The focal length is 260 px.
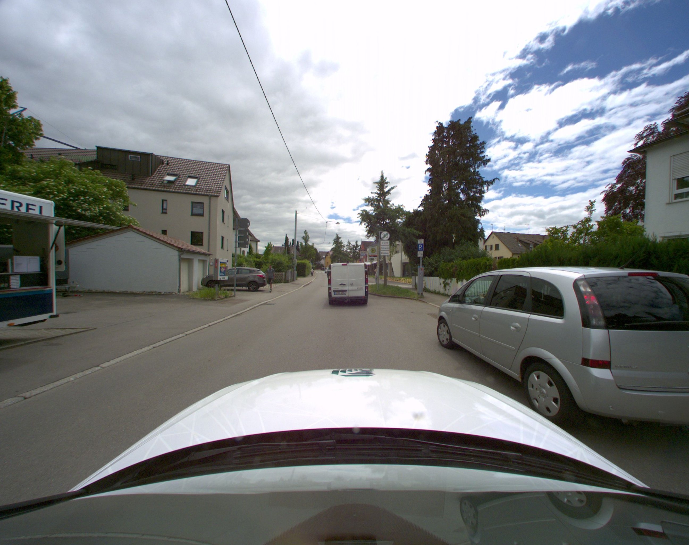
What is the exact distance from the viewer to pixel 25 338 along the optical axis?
5.15 m

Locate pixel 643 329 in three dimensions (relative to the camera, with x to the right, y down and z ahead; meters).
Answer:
(2.51, 0.49, 2.19)

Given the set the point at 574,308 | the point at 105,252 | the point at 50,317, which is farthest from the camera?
the point at 105,252

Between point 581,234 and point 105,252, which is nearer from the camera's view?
point 581,234

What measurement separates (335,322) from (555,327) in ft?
19.4

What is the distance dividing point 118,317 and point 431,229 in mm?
19676

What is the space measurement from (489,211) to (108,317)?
78.3 ft

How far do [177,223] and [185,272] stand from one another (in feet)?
35.7

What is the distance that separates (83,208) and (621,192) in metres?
40.8

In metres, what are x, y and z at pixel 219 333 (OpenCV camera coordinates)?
(-3.33, 1.57, 6.63)

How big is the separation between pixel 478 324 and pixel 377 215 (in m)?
14.5

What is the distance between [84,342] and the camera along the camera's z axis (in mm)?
5227

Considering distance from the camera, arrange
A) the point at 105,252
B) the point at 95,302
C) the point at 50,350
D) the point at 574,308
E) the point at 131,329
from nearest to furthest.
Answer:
the point at 574,308
the point at 50,350
the point at 131,329
the point at 95,302
the point at 105,252

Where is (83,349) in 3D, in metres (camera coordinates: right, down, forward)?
(-5.03, 1.47, 4.88)

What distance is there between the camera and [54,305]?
538 cm

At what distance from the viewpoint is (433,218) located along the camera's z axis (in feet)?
66.8

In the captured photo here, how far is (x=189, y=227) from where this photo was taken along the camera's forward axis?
24.1 metres

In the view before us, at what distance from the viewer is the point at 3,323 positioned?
4570 mm

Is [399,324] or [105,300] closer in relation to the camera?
[399,324]

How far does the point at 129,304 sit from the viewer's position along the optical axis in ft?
33.0

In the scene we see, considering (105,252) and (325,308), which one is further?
(105,252)

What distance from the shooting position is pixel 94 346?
5035 mm

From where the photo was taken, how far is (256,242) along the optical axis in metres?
63.8
